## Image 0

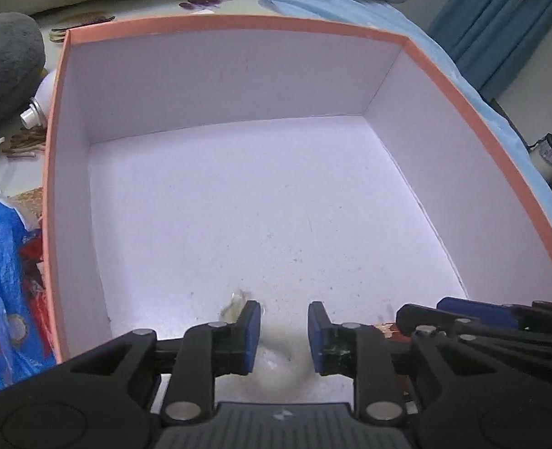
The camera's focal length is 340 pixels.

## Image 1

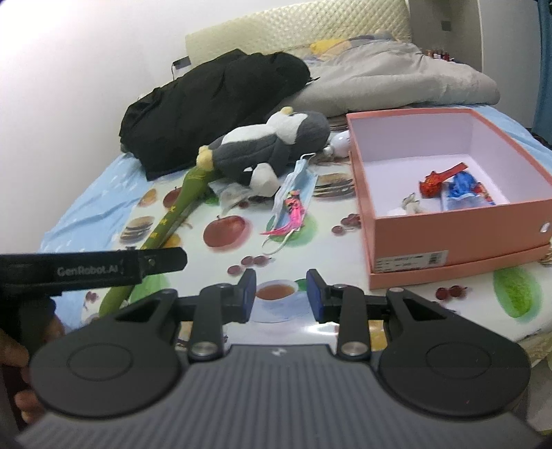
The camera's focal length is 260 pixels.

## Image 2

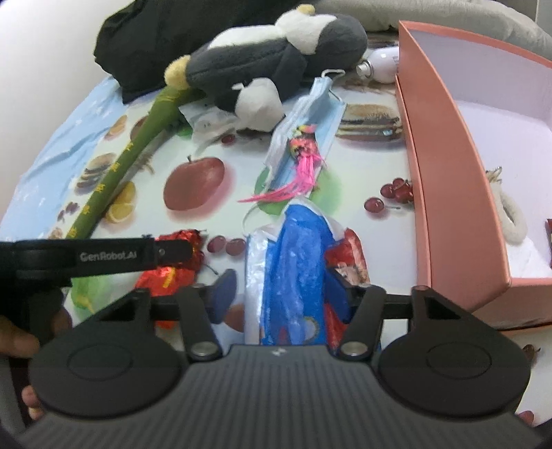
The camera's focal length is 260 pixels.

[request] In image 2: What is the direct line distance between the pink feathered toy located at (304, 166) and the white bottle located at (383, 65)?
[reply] ~0.226 m
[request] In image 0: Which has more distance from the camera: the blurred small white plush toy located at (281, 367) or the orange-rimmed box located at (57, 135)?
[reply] the blurred small white plush toy
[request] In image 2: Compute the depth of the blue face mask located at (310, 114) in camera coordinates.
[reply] ~0.292 m
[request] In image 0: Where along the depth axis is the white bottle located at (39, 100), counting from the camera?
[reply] ~0.234 m
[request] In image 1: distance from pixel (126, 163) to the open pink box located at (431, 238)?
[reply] ~1.126 m
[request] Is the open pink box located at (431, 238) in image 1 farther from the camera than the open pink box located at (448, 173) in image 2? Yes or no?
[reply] yes
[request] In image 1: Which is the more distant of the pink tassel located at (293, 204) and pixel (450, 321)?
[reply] the pink tassel located at (293, 204)
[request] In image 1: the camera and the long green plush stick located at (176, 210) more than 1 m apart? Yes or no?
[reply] no
